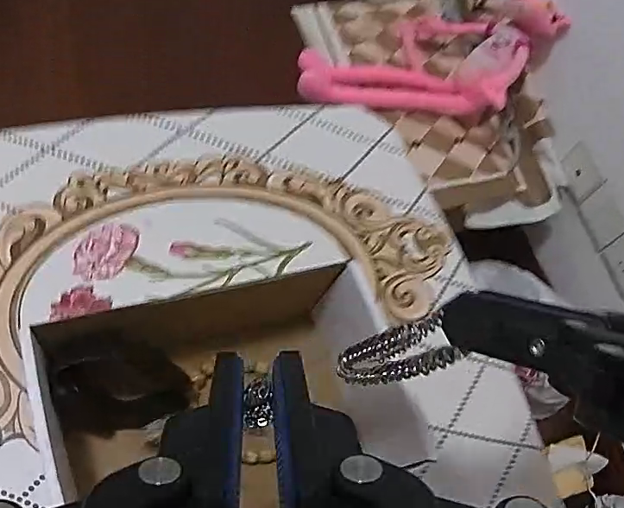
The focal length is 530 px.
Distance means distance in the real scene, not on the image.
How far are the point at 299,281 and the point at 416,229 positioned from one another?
0.16 metres

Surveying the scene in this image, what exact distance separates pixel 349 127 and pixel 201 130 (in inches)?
5.16

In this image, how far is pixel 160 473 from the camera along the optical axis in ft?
0.26

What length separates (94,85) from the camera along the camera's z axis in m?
0.98

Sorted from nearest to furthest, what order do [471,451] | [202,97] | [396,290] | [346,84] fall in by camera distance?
[471,451] → [396,290] → [346,84] → [202,97]

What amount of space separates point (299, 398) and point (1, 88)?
3.541 feet

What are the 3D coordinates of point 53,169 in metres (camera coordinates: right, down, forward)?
(-0.185, -0.060, 0.346)

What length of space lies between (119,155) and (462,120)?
0.67m

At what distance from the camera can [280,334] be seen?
13.11 inches

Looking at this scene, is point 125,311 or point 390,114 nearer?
point 125,311

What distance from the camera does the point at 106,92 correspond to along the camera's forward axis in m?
0.98

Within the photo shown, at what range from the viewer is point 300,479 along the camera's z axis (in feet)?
0.27

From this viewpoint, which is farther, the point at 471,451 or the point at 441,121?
the point at 441,121

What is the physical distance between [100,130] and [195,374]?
0.20 m

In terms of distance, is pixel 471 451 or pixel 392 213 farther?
pixel 392 213

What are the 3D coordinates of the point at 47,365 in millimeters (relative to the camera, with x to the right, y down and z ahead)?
(-131, 57, 238)

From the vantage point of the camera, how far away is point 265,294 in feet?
0.95

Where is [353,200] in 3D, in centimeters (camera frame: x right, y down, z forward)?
(3.3, -4.2, 41.5)

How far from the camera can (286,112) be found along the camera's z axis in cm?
44.1

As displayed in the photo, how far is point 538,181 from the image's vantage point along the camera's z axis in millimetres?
859

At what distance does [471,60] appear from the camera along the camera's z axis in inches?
33.31

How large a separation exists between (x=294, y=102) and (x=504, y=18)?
1.621ft

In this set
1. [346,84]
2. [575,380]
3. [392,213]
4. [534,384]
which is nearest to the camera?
[575,380]
